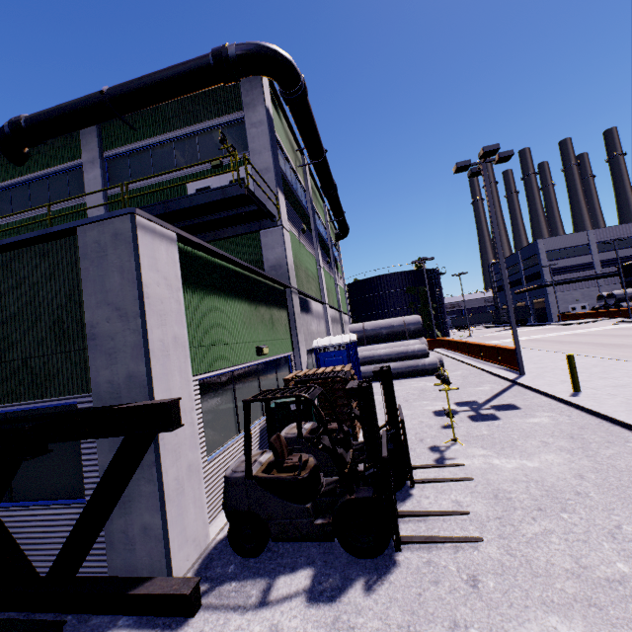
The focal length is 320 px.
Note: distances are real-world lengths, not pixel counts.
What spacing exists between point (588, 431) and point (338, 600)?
704cm

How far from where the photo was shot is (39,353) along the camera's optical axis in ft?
16.1

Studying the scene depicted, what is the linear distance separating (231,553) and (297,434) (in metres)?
2.13

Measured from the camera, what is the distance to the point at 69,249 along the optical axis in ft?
16.0

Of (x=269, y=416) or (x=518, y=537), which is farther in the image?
(x=269, y=416)

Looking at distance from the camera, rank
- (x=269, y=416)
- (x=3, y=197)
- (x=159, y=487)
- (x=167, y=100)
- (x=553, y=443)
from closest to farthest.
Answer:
1. (x=159, y=487)
2. (x=269, y=416)
3. (x=553, y=443)
4. (x=167, y=100)
5. (x=3, y=197)

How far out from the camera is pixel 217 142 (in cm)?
1354

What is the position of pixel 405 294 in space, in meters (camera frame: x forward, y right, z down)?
(52.94, 14.97, -3.56)

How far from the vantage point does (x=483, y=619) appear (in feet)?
10.2

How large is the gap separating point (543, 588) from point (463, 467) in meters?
3.03

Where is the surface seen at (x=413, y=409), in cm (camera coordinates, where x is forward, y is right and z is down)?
(1129, 347, 333)

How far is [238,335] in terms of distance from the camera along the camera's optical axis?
7605 mm

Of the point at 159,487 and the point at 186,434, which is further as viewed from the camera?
the point at 186,434

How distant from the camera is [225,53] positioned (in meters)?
11.6

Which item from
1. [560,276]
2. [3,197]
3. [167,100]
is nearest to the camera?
[167,100]

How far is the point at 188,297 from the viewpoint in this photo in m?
5.80

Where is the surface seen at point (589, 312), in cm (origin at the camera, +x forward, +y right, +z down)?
(4725, 4083, -52)

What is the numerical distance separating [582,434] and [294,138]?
19288 millimetres

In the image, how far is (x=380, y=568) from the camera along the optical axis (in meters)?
3.98

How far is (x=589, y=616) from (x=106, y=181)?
19.0 metres

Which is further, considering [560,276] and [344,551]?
[560,276]

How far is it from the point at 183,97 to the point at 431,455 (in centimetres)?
1572

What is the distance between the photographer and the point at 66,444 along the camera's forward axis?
488 centimetres
